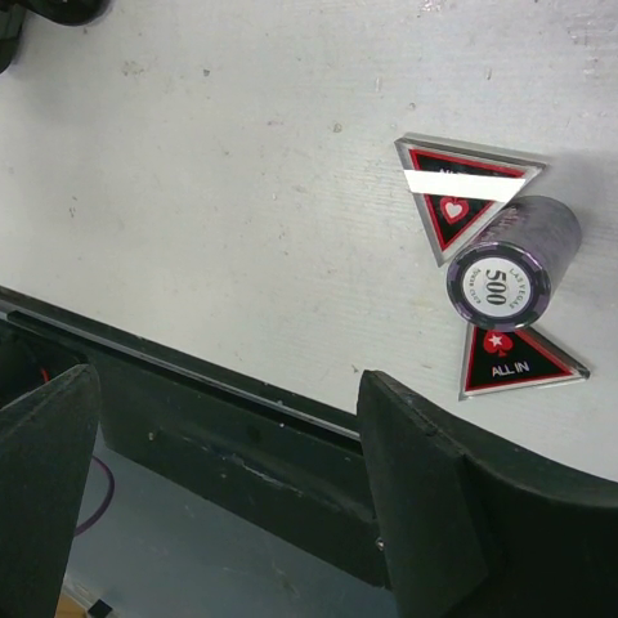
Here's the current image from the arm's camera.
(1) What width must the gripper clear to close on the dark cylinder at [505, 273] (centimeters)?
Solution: 3.7cm
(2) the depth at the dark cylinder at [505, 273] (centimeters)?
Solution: 22.0cm
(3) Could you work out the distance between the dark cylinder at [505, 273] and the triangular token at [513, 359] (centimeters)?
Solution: 9.7cm
